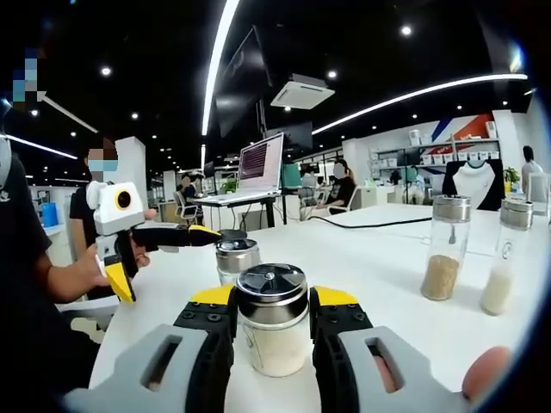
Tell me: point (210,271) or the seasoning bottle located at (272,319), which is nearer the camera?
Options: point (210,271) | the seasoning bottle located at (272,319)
the seasoning bottle located at (272,319)
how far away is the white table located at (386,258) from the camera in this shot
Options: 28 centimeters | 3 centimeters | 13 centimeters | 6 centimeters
28 centimeters
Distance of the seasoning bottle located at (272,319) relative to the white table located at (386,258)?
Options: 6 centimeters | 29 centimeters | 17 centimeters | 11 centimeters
29 centimeters
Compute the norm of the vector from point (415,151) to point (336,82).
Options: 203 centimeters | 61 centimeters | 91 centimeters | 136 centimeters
203 centimeters
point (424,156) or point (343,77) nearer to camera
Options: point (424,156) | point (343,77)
point (343,77)
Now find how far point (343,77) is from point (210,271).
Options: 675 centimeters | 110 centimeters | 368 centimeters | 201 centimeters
368 centimeters
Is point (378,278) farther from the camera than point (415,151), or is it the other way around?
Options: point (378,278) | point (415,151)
point (415,151)
